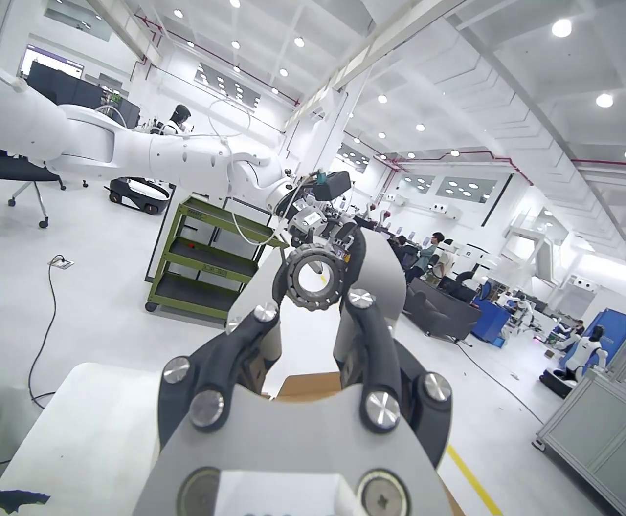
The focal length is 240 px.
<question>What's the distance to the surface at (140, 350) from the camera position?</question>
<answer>About 1.22m.</answer>
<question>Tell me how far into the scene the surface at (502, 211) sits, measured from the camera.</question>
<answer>About 5.15m.</answer>
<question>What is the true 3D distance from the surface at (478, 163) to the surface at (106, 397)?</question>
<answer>About 7.23m.</answer>
